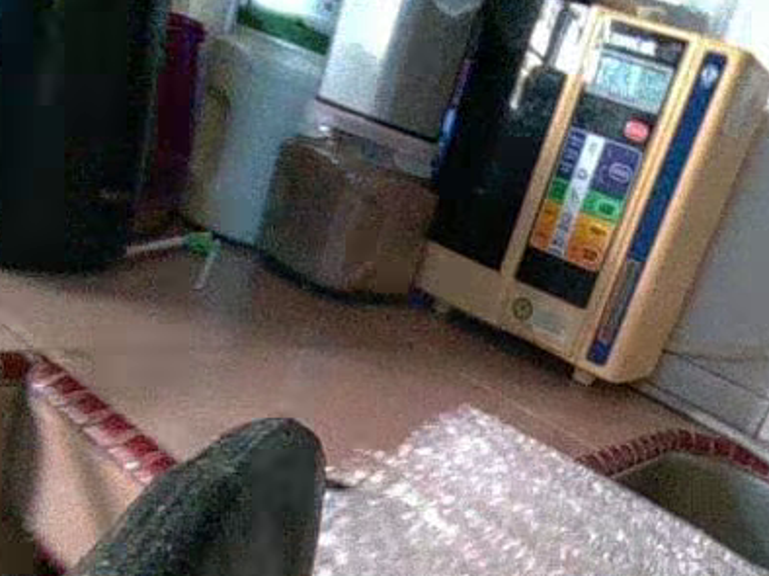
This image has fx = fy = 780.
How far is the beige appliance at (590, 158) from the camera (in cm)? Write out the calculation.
Actual span ~ 26.6 cm
Opposite edges: (532, 339), (636, 18)
Apparent span = sqrt((636 - 532)**2 + (339 - 18)**2) = 337 px
Depth = focal length * actual span / apparent span = 780 * 26.6 / 337 = 61.6 cm
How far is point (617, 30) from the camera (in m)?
0.613
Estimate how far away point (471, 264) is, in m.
0.690
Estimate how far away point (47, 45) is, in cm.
43.2
